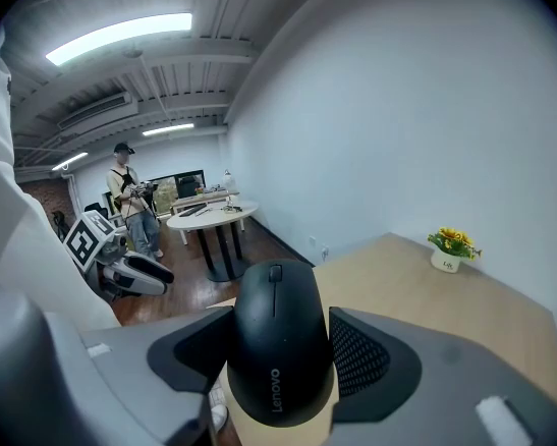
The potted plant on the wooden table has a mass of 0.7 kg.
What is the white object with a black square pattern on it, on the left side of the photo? A panel with a square marker
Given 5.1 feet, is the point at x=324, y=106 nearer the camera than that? yes
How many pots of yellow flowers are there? One
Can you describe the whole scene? A gripper is holding an object in the foreground, beside a light wooden table with a small potted plant on it. Behind it is a room with a dark floor, pale walls and long ceiling lights. Someone in a cap stands in the background near a white-topped table.
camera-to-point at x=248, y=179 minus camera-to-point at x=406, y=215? 8.2 feet
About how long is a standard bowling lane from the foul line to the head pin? 60 feet (about 18.3 m)
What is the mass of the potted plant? 0.7 kg
